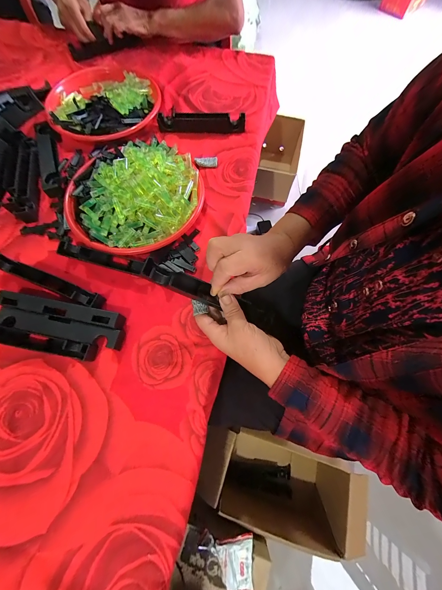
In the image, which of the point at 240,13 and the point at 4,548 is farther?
the point at 240,13

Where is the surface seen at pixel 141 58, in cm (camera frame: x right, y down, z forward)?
(-21.6, -64.2, 63.2)

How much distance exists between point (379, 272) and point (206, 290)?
208 millimetres

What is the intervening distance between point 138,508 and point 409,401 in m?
0.35

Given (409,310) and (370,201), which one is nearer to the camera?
(409,310)

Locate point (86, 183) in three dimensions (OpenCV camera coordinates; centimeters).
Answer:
(-25.1, -20.8, 43.4)

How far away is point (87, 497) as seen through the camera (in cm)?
31.0

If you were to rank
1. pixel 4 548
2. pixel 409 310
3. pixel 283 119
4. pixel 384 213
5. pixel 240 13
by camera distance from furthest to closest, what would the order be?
pixel 283 119 → pixel 240 13 → pixel 4 548 → pixel 384 213 → pixel 409 310

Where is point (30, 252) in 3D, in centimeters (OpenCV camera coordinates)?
(-35.1, -7.8, 43.0)

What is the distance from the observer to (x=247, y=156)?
0.51 m

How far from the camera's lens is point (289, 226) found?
325mm

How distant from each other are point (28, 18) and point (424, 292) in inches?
59.42

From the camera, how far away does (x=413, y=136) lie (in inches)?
9.50

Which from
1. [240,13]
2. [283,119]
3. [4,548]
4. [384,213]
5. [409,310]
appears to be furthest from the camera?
[283,119]

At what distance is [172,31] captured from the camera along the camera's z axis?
630mm

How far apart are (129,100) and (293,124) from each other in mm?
971

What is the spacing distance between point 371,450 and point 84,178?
1.988 ft

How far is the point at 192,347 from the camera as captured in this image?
14.54 inches

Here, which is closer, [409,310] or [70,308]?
[409,310]

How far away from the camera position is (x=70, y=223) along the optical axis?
0.42m

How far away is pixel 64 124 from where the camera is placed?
497 mm

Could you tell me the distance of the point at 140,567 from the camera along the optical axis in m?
0.29

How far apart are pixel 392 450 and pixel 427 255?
0.653 ft
